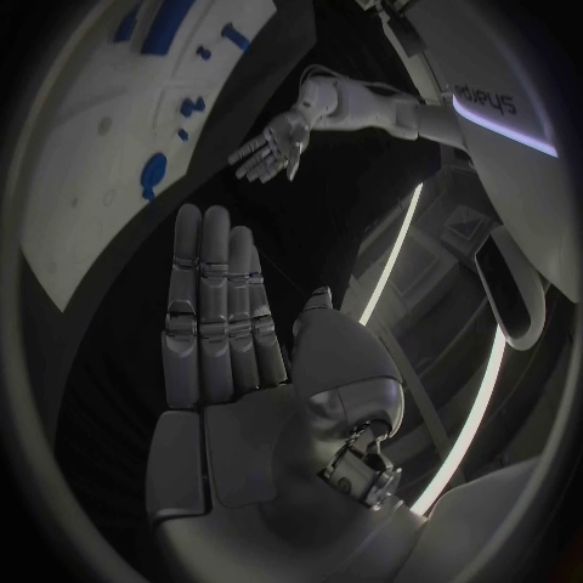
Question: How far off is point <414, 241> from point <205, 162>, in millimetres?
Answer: ~2756 millimetres

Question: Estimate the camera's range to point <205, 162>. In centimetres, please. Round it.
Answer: ~44 centimetres

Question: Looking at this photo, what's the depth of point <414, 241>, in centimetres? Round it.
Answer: ~203 centimetres

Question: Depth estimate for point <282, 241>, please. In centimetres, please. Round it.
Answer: ~90 centimetres

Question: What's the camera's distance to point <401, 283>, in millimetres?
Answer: ~2017 millimetres

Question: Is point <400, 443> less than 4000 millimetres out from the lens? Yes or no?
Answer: Yes

